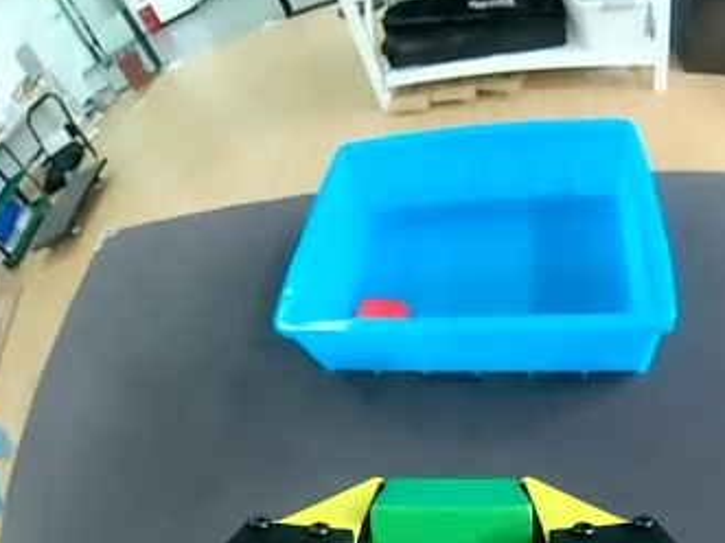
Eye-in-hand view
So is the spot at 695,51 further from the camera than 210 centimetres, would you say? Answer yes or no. No
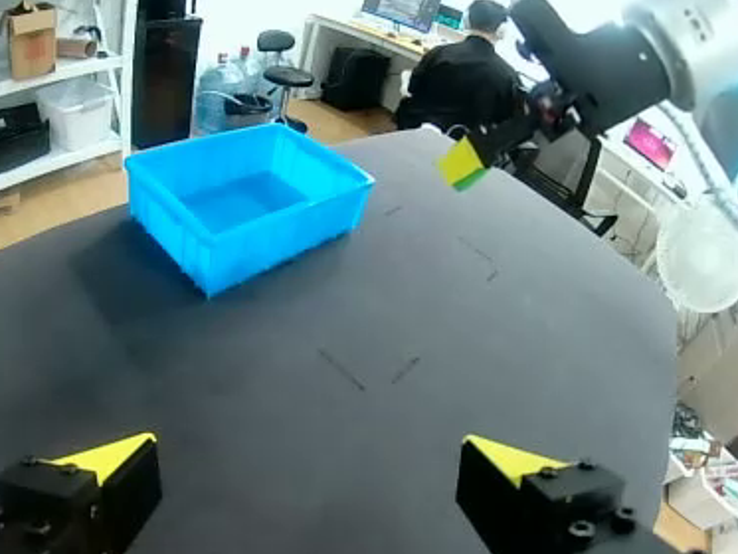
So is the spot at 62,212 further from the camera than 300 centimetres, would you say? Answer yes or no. No
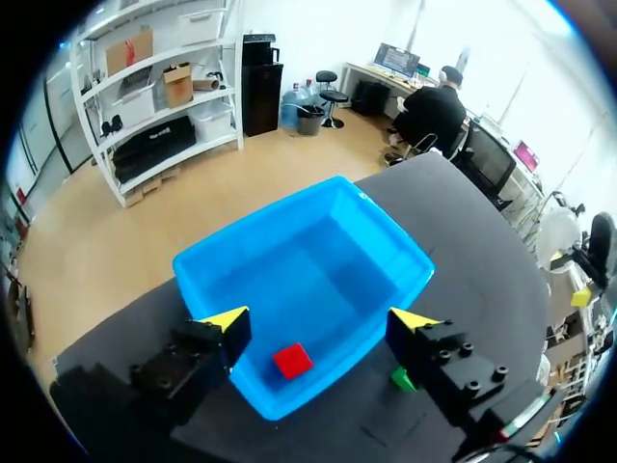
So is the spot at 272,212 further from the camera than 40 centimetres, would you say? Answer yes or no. No
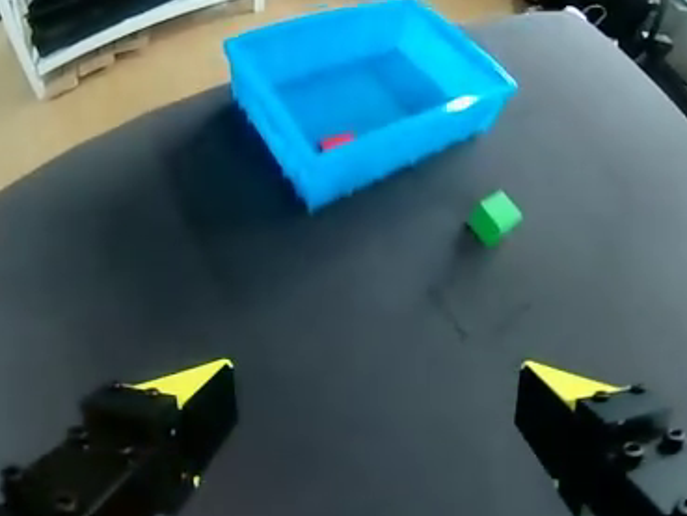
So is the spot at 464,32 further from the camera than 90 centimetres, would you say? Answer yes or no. No
